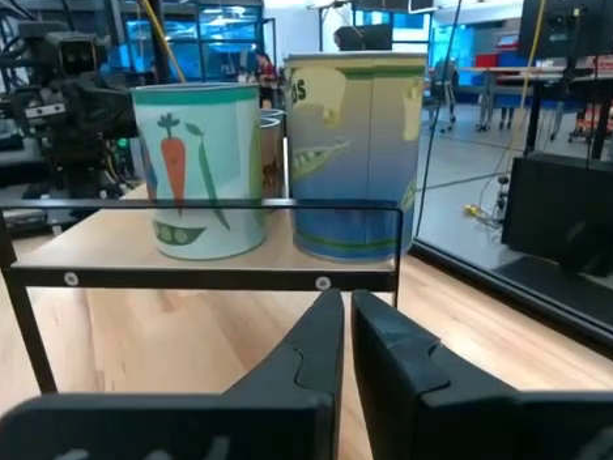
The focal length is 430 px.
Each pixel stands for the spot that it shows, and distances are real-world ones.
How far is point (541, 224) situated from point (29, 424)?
265.8cm

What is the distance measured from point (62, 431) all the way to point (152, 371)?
0.361 m

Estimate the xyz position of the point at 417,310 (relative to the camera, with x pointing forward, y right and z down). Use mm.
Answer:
(441, 116, 84)

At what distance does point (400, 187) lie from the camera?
0.684 feet

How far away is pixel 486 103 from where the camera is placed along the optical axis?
159.10 inches

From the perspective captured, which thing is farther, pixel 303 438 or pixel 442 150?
pixel 442 150

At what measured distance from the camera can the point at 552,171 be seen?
222.3cm

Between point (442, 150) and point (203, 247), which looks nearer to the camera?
point (203, 247)

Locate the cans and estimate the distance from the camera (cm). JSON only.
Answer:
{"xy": [275, 158], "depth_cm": 24.4}

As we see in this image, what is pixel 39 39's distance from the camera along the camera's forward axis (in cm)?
54.2

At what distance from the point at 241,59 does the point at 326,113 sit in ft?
14.906

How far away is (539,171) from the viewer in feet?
7.442

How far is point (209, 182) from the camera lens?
0.683 ft

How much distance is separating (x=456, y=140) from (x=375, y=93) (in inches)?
190.50

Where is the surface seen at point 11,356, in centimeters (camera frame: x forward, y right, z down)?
(38.4, -26.8, 11.5)

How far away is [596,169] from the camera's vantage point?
2081mm

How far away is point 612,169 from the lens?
206.1 cm

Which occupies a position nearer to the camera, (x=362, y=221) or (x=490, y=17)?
(x=362, y=221)
